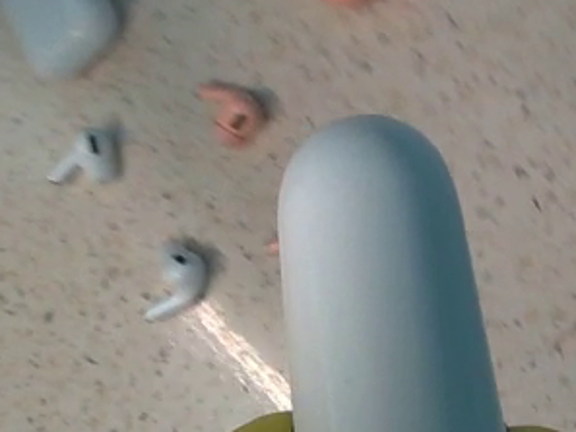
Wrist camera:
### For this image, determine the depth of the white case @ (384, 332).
I'd estimate 77 mm.

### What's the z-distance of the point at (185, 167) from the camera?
307 mm, roughly.

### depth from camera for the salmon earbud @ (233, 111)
The camera is 282 mm from the salmon earbud @ (233, 111).

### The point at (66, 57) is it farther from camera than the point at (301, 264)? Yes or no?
Yes

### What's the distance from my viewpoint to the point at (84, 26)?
320 mm from the camera.

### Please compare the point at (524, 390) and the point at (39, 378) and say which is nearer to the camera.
The point at (524, 390) is closer to the camera.

